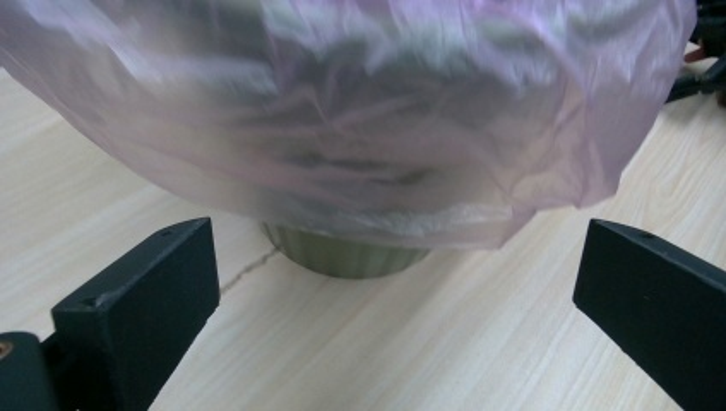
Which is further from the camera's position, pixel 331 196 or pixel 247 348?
pixel 247 348

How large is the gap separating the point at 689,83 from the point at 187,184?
1.581 feet

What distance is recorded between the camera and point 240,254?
267 mm

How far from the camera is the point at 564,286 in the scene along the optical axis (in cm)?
27.4

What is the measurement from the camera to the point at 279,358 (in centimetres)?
23.0

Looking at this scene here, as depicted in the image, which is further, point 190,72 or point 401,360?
point 401,360

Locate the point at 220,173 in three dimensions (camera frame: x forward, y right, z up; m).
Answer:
(0.140, -0.054, 0.012)

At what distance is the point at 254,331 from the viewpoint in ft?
0.780

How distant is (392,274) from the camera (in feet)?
0.882

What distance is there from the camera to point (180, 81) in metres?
0.104

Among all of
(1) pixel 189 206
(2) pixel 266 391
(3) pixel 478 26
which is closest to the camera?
(3) pixel 478 26

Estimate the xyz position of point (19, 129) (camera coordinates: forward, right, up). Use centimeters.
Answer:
(31.5, -29.4, 6.5)

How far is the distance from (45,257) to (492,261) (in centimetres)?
31.7

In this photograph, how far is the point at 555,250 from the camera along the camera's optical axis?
0.957 ft

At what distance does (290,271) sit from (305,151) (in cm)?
15.5

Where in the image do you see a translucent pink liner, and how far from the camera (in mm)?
(360, 103), 107 mm

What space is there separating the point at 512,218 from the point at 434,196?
44mm

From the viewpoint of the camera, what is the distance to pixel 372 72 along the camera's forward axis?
10.0cm
